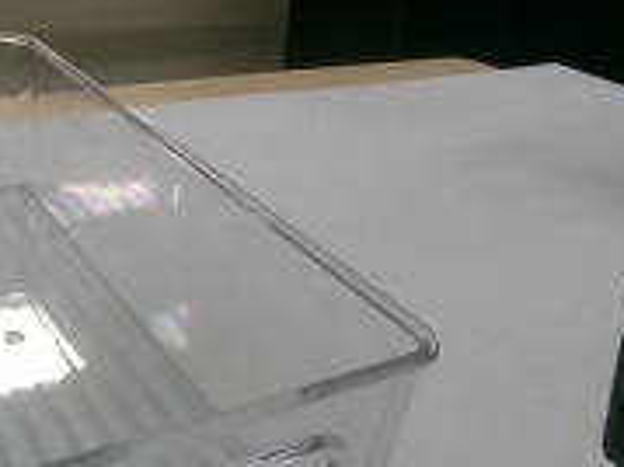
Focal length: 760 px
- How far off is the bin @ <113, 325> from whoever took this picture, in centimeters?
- Approx. 26.6 cm.
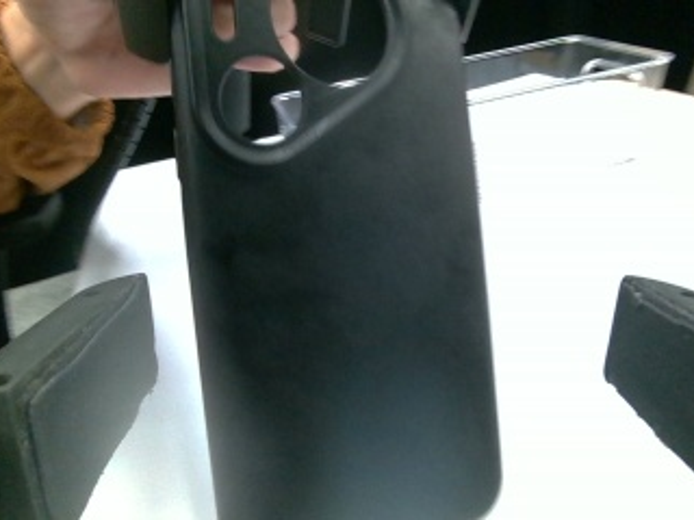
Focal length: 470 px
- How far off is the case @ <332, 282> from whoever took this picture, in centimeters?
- Approx. 9.8 cm.
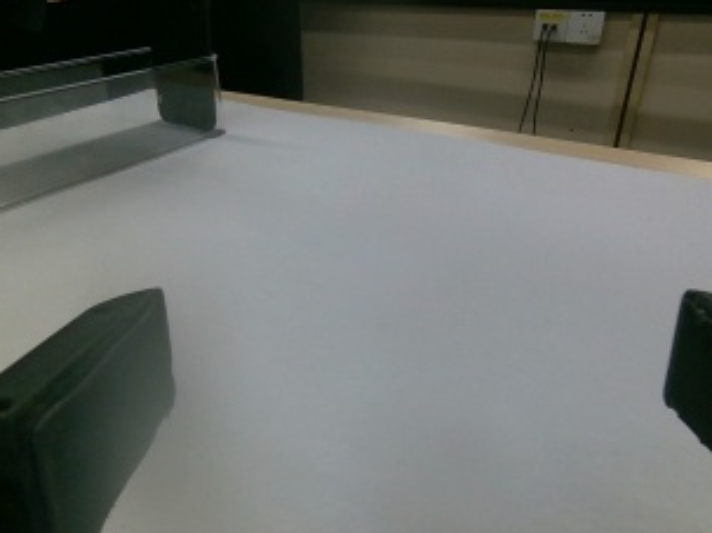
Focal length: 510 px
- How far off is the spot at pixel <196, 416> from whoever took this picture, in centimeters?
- Approx. 20.2 cm.
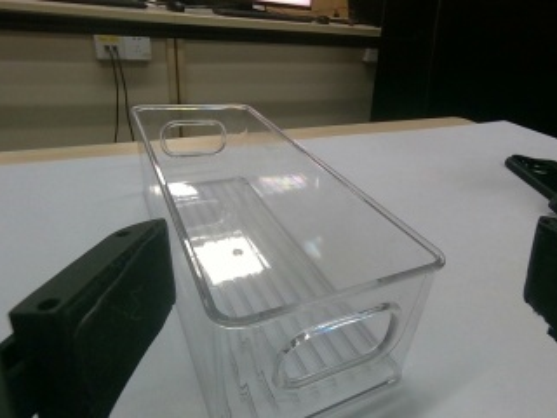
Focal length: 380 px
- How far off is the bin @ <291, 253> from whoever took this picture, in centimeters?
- Approx. 27.5 cm.
